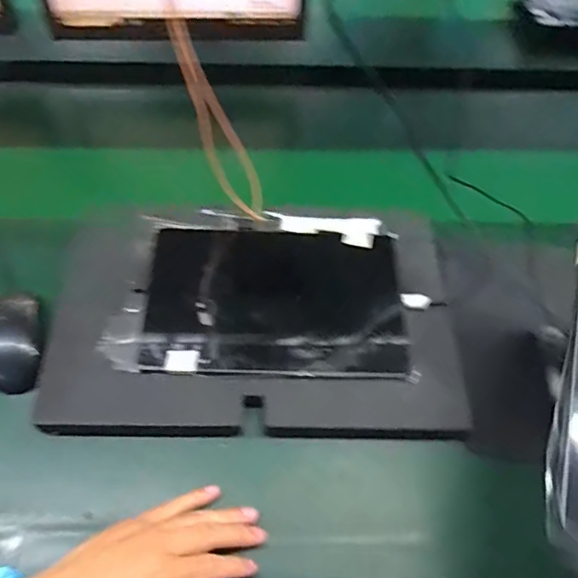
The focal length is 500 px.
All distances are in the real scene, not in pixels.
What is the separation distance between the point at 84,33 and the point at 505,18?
0.69m

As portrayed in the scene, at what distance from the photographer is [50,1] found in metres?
0.69

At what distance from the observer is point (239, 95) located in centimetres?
81.4

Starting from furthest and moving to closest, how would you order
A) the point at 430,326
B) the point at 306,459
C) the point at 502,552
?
1. the point at 430,326
2. the point at 306,459
3. the point at 502,552

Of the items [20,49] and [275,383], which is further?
[20,49]

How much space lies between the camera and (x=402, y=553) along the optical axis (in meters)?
0.41

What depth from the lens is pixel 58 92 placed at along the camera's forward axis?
0.80 meters

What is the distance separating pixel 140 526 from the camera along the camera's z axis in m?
0.36

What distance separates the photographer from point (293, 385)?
0.45m

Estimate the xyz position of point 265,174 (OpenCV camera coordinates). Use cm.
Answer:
(-3.4, -15.9, 72.4)

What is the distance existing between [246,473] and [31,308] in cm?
26.6

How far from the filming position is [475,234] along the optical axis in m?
0.58

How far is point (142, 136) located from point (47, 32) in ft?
0.65

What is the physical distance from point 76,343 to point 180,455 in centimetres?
14.6

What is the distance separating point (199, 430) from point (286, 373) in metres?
0.09

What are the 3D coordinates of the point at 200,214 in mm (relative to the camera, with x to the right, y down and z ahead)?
(-99, -82, 566)

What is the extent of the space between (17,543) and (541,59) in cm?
103.0

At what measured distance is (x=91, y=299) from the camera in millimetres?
489

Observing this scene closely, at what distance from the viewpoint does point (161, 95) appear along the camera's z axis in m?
0.83

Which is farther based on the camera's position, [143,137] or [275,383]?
[143,137]

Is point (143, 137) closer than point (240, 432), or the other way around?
point (240, 432)

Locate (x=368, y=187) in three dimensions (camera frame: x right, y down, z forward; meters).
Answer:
(0.112, -0.141, 0.735)

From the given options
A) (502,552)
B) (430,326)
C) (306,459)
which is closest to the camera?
(502,552)
